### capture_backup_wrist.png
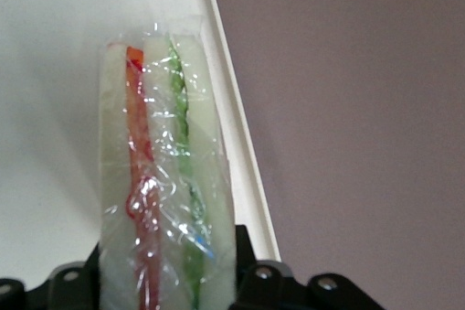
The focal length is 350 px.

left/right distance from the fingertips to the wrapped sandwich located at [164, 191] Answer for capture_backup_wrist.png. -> left: 3 mm
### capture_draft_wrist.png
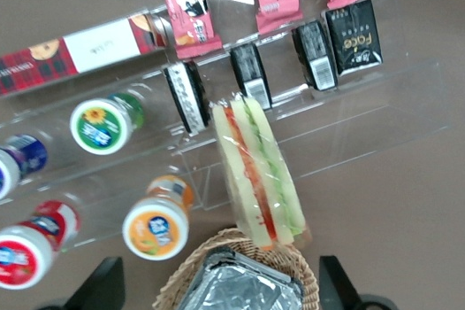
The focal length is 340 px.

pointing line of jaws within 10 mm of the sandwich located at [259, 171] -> no
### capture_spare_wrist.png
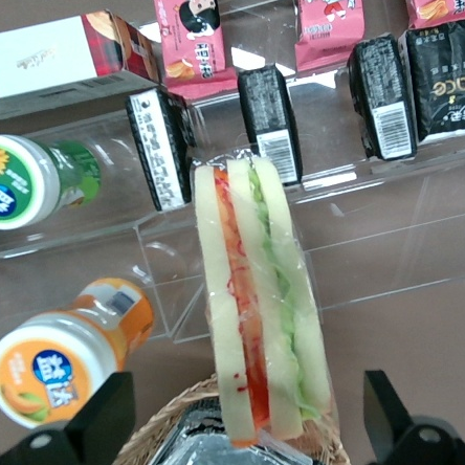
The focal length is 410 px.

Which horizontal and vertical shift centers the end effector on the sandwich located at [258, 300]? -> right: 1 mm; up: 20 mm
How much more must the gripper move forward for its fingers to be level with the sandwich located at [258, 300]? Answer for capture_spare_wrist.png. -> approximately 36 mm
